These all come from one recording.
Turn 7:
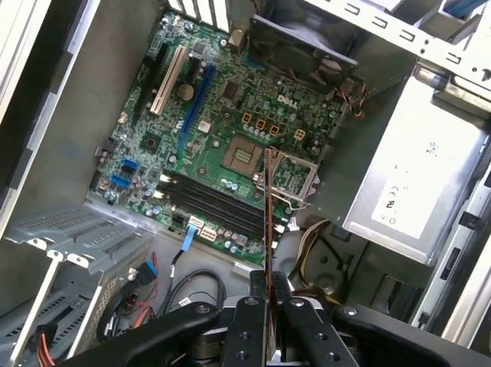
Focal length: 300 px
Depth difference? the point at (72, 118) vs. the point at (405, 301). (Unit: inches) 1.8 inches.
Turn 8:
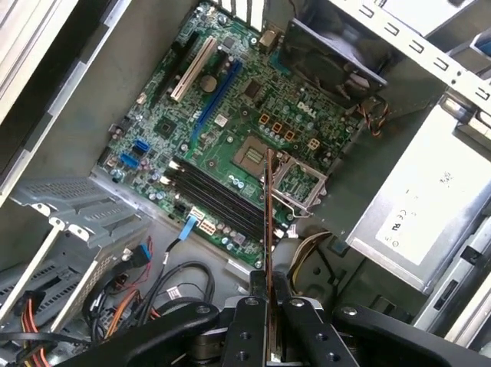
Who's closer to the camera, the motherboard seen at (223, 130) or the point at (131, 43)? The point at (131, 43).
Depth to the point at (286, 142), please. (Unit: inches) 14.7 inches.
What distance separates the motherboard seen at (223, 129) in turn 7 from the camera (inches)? 14.6 inches.
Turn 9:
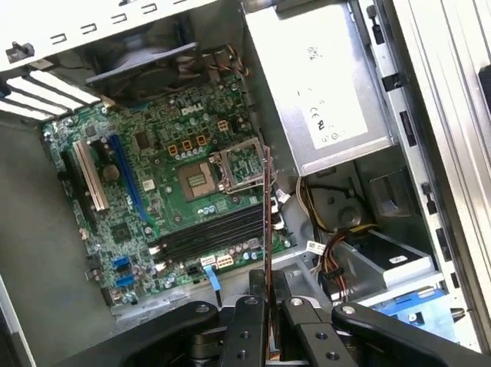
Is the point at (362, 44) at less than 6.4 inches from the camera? No.
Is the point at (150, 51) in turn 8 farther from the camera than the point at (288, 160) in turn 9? Yes.
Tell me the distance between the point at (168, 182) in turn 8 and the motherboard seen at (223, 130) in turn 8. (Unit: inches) 3.6 inches.
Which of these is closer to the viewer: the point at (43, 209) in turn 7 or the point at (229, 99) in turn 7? The point at (43, 209) in turn 7.
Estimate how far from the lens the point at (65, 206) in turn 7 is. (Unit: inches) 13.5 inches.
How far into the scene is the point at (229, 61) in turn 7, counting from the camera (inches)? 14.5 inches.
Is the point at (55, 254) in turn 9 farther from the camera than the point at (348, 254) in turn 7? No.
